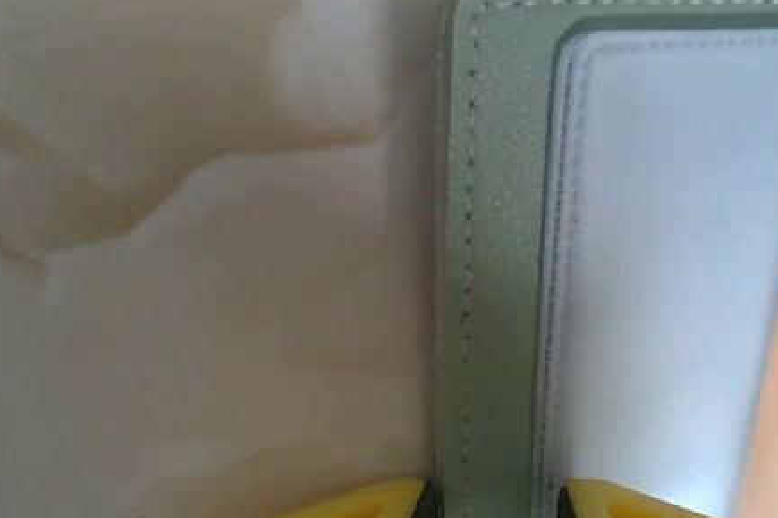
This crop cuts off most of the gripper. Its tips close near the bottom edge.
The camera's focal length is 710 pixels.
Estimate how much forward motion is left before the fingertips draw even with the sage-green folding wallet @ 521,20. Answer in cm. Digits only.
0.7

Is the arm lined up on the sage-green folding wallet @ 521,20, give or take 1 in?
No.

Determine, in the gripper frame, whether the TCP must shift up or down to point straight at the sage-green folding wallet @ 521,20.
up

